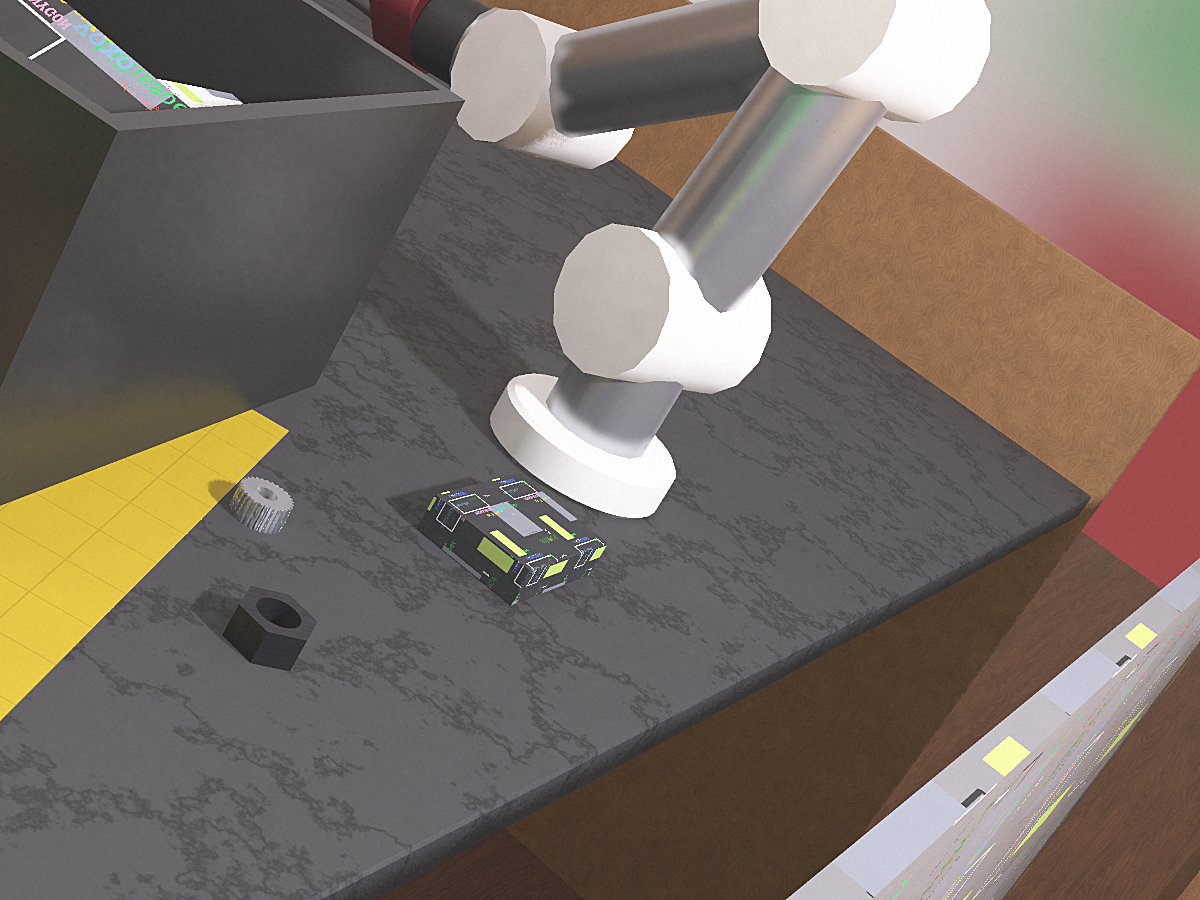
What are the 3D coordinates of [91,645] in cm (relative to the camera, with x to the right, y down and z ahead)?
(-23.8, 9.2, 88.2)

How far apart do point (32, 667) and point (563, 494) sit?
52.9cm

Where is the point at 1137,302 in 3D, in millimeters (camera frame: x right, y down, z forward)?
(583, -160, 2042)

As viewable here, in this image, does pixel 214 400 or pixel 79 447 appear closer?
pixel 79 447

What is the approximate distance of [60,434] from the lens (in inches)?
37.61

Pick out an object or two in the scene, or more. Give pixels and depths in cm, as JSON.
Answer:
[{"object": "nut", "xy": [269, 628], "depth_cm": 93.4}, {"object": "box", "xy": [511, 537], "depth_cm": 115.2}]

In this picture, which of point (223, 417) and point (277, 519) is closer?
point (277, 519)

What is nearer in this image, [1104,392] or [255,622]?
[255,622]

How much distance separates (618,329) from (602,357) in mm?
23

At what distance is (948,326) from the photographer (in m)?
2.14

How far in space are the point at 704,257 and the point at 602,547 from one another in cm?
21.3

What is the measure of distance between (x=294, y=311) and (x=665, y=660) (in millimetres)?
316

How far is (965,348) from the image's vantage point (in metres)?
2.13

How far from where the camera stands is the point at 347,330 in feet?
4.53

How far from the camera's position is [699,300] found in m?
1.28

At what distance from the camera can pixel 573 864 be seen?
8.006 feet

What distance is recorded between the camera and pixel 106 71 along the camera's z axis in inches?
38.90

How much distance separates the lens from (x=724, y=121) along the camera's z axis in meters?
2.24
